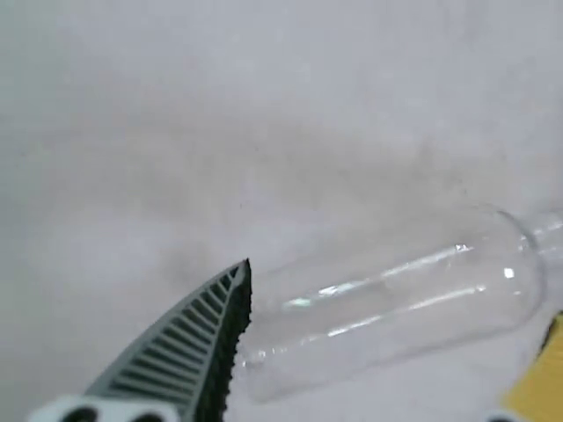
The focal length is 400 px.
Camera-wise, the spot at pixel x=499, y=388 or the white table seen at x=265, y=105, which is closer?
The white table seen at x=265, y=105.
